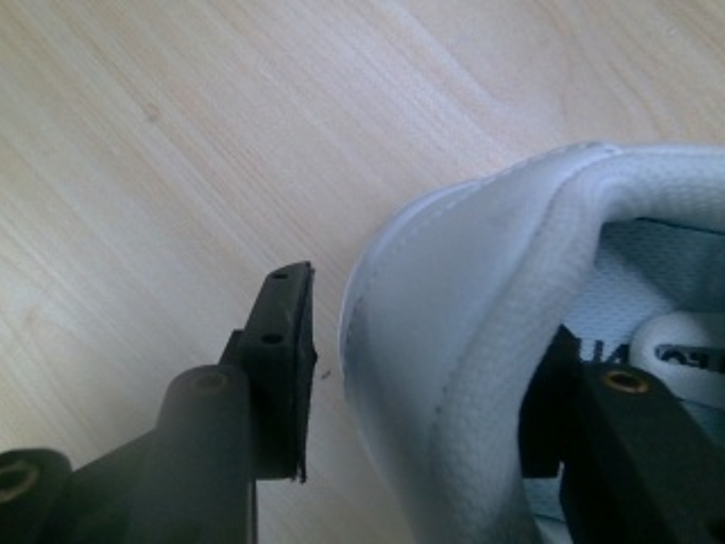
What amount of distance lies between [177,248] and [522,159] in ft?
0.371

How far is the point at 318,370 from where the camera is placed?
0.520 feet

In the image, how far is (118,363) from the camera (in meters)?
0.163

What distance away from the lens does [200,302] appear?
16.0 centimetres

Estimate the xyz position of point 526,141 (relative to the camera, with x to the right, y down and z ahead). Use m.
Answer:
(0.050, -0.040, 0.152)

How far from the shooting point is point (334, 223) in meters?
0.157

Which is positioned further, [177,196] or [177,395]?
[177,196]

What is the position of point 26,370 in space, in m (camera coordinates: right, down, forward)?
(-0.117, 0.034, 0.165)

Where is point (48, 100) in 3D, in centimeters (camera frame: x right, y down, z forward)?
(-10.6, -5.8, 16.0)

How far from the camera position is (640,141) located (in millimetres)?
152

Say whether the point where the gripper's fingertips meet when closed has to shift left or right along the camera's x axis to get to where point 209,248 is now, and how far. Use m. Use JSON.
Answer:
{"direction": "left", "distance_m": 0.054}

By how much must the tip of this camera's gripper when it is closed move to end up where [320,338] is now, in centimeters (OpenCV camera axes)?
(-1.7, 1.3, 4.6)

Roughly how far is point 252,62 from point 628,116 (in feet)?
0.384

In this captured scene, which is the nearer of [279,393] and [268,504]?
[279,393]

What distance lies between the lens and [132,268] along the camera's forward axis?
161 millimetres

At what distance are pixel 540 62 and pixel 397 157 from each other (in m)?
0.051

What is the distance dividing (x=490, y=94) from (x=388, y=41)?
0.117ft

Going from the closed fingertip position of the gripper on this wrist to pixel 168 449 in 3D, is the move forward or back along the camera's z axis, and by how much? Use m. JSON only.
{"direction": "back", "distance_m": 0.053}

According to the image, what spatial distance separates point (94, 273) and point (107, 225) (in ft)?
0.055

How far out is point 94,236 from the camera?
16.1 cm

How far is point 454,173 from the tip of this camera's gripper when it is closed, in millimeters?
62

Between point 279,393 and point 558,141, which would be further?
point 558,141

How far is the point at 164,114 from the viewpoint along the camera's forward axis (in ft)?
0.519

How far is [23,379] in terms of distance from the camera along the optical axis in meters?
0.165

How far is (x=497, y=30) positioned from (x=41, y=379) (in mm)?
189
